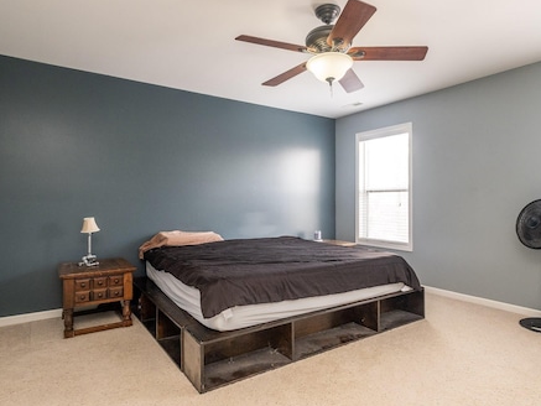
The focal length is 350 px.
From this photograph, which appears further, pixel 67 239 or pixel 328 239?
pixel 328 239

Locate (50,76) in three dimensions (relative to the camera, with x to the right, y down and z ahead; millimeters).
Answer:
(-2176, -1273, 3800)

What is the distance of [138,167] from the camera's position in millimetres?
4227

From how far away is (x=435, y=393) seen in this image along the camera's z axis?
2.06m

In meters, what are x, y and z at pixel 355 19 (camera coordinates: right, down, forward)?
(0.48, -1.02, 1.93)

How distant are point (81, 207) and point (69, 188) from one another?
215 millimetres

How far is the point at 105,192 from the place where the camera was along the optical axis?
4049mm

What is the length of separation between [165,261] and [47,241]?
135 centimetres

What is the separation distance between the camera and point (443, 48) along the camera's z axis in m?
3.02

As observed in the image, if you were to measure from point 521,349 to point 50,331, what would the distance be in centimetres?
398

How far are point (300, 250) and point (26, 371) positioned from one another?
230 centimetres

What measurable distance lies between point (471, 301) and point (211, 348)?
299 cm

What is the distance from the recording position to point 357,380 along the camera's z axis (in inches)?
88.9

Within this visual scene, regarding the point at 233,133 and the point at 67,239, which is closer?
the point at 67,239

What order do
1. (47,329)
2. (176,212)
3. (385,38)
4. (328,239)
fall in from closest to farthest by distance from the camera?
(385,38) → (47,329) → (176,212) → (328,239)

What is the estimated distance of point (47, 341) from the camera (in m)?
3.15

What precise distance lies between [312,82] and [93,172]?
8.43 feet

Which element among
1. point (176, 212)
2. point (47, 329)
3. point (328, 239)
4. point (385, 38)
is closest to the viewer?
point (385, 38)

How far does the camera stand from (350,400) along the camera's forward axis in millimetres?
2039

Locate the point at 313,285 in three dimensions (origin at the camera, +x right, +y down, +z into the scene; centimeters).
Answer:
(34, 62, 268)

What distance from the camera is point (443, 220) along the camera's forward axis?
4.14 m

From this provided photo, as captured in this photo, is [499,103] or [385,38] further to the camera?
[499,103]

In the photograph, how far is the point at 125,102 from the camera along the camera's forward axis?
4158 mm
